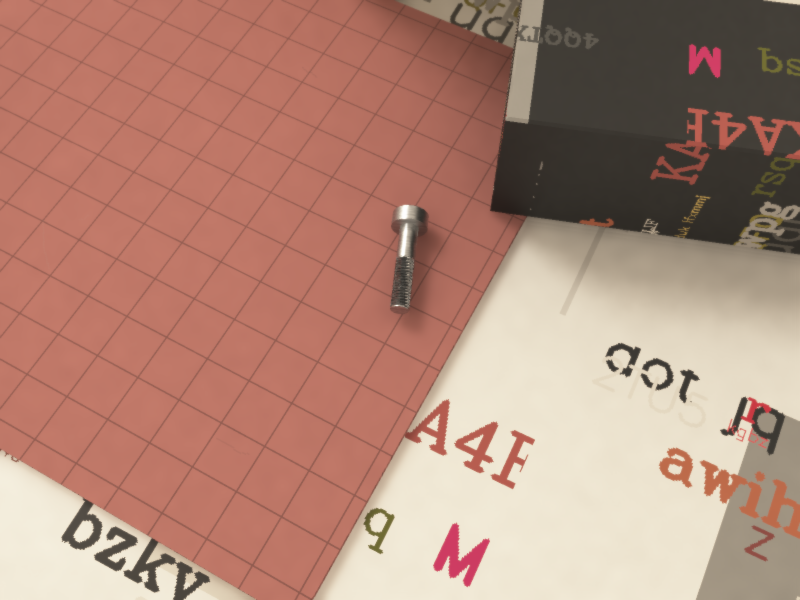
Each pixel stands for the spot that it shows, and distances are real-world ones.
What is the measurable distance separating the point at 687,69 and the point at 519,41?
0.048m

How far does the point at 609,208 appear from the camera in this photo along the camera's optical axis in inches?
10.73

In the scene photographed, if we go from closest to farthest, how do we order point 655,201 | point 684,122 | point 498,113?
point 684,122, point 655,201, point 498,113

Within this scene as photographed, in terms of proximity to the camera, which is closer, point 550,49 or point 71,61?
point 550,49

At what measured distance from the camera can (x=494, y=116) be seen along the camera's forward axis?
0.993 feet

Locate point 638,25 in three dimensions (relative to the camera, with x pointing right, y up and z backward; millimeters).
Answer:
(69, 80, -257)

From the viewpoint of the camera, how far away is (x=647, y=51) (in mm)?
253

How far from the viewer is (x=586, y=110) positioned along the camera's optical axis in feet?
0.800

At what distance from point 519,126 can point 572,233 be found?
0.054m

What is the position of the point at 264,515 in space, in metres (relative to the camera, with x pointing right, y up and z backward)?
(-0.037, -0.059, -0.243)

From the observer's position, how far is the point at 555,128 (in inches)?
9.56

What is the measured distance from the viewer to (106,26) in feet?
1.053

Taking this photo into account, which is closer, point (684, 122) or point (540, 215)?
point (684, 122)

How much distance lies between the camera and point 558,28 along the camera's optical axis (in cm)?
25.7

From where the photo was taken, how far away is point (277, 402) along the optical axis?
25.7 cm

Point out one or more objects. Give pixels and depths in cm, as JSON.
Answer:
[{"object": "bolt", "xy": [408, 234], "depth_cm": 27.2}]

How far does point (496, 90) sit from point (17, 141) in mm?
163

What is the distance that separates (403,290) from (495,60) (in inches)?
3.98
